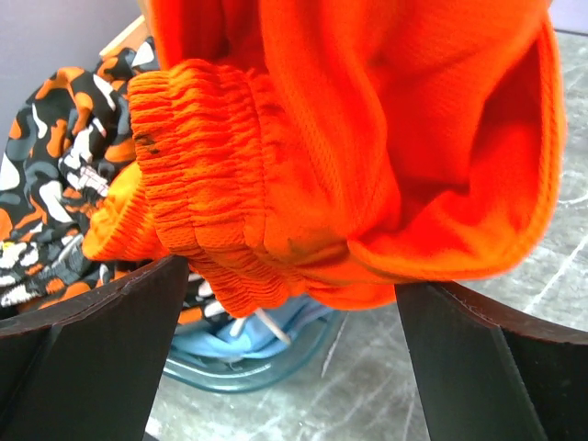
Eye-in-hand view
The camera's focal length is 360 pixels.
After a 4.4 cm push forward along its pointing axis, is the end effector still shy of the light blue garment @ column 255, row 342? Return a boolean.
False
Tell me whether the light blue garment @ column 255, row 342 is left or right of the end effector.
Left.
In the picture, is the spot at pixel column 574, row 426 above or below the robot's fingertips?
Below.
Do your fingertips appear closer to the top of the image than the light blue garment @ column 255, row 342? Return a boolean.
True.
